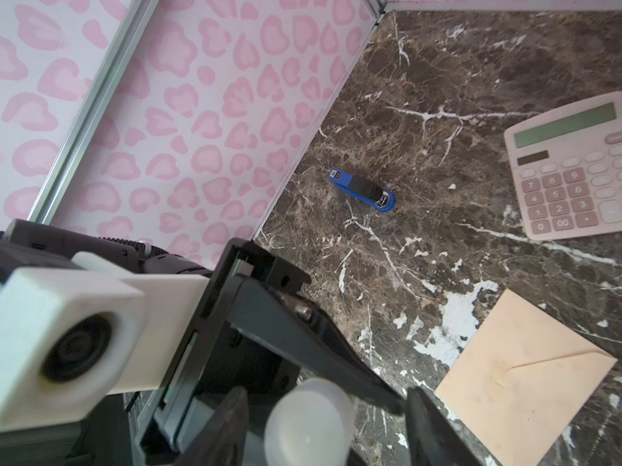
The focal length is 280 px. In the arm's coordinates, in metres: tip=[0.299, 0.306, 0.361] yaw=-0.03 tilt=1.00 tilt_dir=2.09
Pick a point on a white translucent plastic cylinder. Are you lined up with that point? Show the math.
White translucent plastic cylinder: at (306, 417)
Going straight down, the gripper lands at: (351, 369)
Gap right in the image ≈ -0.004 m
Gap up in the image ≈ -0.011 m
Image right, in the arm's axes = (cos(yaw), sin(yaw)) = (cos(-0.03), sin(-0.03)) = (1.000, -0.030)
Image up, in the arm's axes = (-sin(yaw), cos(yaw)) = (0.030, 1.000)
Move = gap right × image right + gap up × image up = -0.004 × (1.000, -0.030) + (-0.011) × (0.030, 1.000) = (-0.004, -0.011) m
Target = tip + move = (0.299, 0.306) + (-0.004, -0.011) = (0.295, 0.295) m
Length of the move = √((-0.004)² + (-0.011)²) = 0.012 m
Lined up (within 0.02 m)? 0.012 < 0.02, so yes
